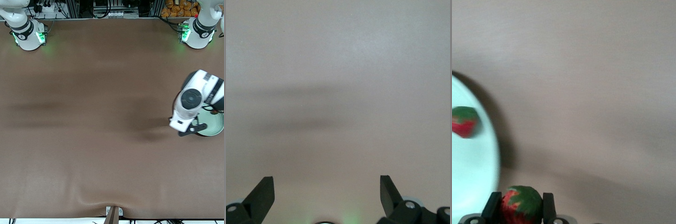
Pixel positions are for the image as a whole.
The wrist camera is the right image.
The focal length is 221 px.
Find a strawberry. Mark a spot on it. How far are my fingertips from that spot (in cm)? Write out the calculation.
Where the fingertips would meet: pixel (521, 213), depth ≈ 16.4 cm
Strawberry: pixel (520, 220), depth ≈ 13.1 cm
Ahead = object depth - fingertip depth = 13.1 - 16.4 = -3.3 cm
Right of the fingertips ≈ 0.2 cm
Down from the fingertips ≈ -0.9 cm
Distance = √(ahead² + right² + down²) = √((-3.3)² + 0.2² + (-0.9)²) = 3.4 cm
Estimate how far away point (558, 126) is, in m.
0.222
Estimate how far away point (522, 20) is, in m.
0.211
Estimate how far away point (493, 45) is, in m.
0.223
